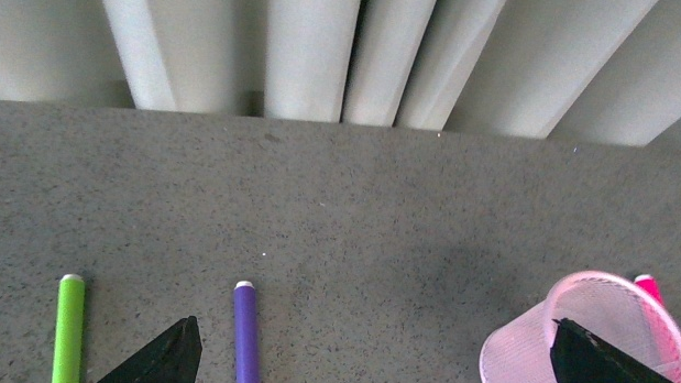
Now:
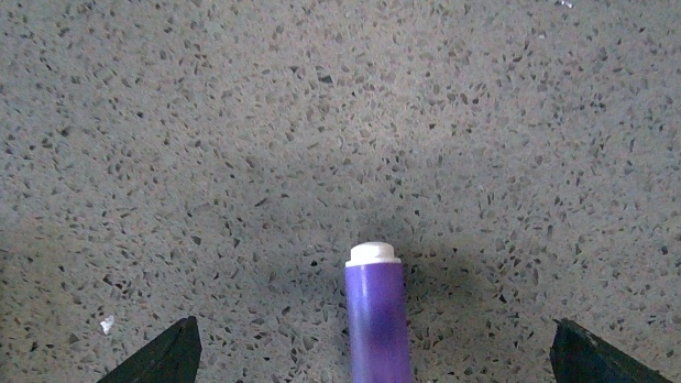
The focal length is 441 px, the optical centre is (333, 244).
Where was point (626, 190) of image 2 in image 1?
[344, 269]
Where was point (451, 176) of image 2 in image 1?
[278, 264]
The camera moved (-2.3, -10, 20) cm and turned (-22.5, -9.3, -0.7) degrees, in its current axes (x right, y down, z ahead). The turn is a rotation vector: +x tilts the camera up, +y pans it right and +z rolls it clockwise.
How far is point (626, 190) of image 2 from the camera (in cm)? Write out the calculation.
In image 1: (344, 269)
Lens distortion: small
With the camera's turn undone = (344, 269) rotated by (22.5, 9.3, 0.7) degrees = (421, 89)
Parallax in x = 421 - 626 = -205 px
Pixels from centre = 421 - 333 = 88 px
Depth = (focal length * move right - pixels from centre * move ahead) / parallax = (441 * (-2.3) - 88 * 20) / (-205) = (-1014.3 - 1760) / (-205) = -2774.3 / (-205) = 13.5 cm
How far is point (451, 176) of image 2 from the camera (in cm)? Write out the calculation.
In image 1: (278, 264)
Lens distortion: small
With the camera's turn undone = (278, 264) rotated by (22.5, 9.3, 0.7) degrees = (351, 84)
Parallax in x = 351 - 451 = -100 px
Pixels from centre = 351 - 333 = 18 px
Depth = (focal length * move right - pixels from centre * move ahead) / parallax = (441 * (-2.3) - 18 * 20) / (-100) = (-1014.3 - 360) / (-100) = -1374.3 / (-100) = 13.7 cm
